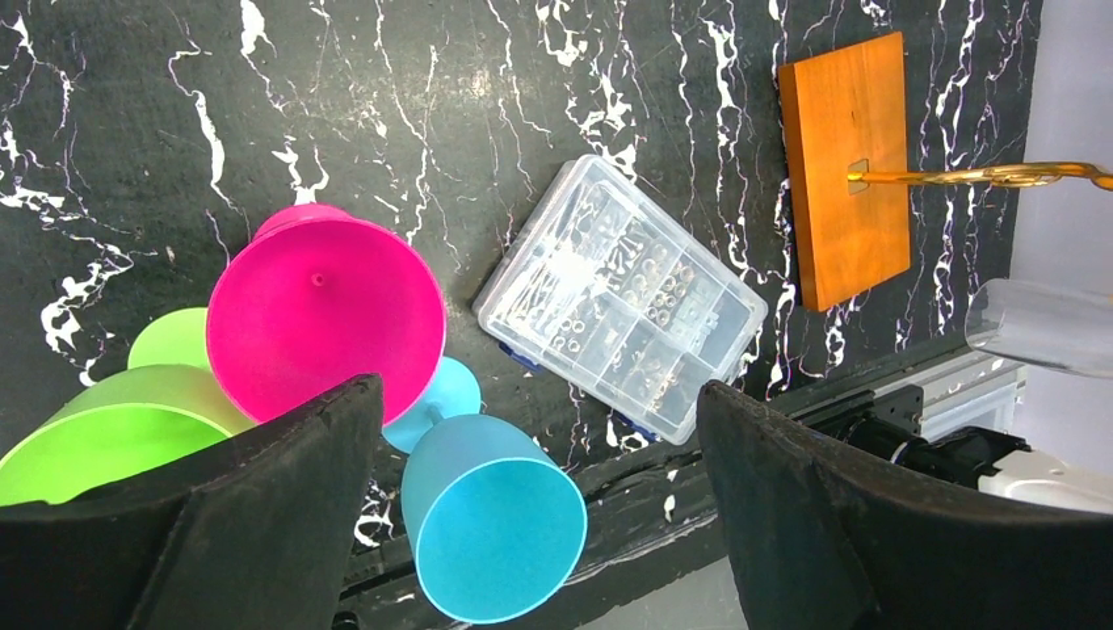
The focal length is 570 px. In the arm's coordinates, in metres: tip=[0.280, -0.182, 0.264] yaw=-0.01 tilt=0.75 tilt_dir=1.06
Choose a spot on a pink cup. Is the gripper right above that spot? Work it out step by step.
Pink cup: pixel (326, 305)
Going straight down, the gripper lands at: (454, 321)
Gap right in the image ≈ -0.041 m
Gap up in the image ≈ -0.008 m (measured in the arm's xy plane; from this camera angle, the point appears above the landing spot)
Image right, in the arm's axes = (cos(yaw), sin(yaw)) = (cos(-0.01), sin(-0.01)) = (1.000, -0.010)
Image up, in the arm's axes = (-sin(yaw), cos(yaw)) = (0.010, 1.000)
Move = gap right × image right + gap up × image up = -0.041 × (1.000, -0.010) + (-0.008) × (0.010, 1.000) = (-0.041, -0.008) m
New position = tip + move = (0.280, -0.182) + (-0.041, -0.008) = (0.239, -0.190) m
Distance to move = √((-0.041)² + (-0.008)²) = 0.042 m
Lined up (within 0.02 m)? 0.042 ≥ 0.02, so no
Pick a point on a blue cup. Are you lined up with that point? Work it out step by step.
Blue cup: pixel (492, 504)
Going straight down, the gripper lands at: (454, 321)
Gap right in the image ≈ 0.034 m
Gap up in the image ≈ -0.121 m
Image right, in the arm's axes = (cos(yaw), sin(yaw)) = (cos(-0.01), sin(-0.01)) = (1.000, -0.010)
Image up, in the arm's axes = (-sin(yaw), cos(yaw)) = (0.010, 1.000)
Move = gap right × image right + gap up × image up = 0.034 × (1.000, -0.010) + (-0.121) × (0.010, 1.000) = (0.033, -0.121) m
New position = tip + move = (0.280, -0.182) + (0.033, -0.121) = (0.313, -0.303) m
Distance to move = √(0.033² + (-0.121)²) = 0.125 m
Lined up (within 0.02 m)? 0.125 ≥ 0.02, so no
